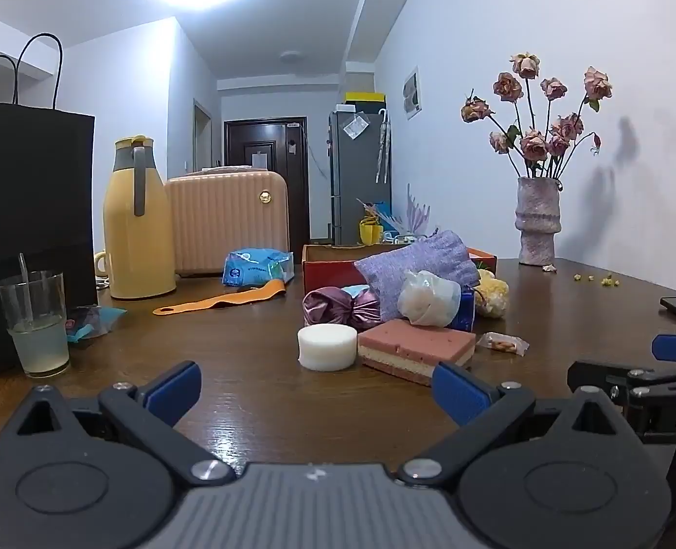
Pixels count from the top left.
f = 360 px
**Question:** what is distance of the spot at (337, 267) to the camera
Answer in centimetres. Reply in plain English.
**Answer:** Somewhere near 55.1 cm.

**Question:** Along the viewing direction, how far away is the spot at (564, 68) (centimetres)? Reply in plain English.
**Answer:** Its depth is about 85.7 cm.

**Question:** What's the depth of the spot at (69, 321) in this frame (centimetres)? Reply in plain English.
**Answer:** 38.9 cm or so.

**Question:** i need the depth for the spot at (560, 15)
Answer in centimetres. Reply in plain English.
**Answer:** Its depth is about 77.9 cm.

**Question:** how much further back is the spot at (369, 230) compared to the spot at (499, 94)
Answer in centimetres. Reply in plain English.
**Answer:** 230.0 cm, approximately.

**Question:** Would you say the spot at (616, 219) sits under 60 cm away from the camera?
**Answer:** No

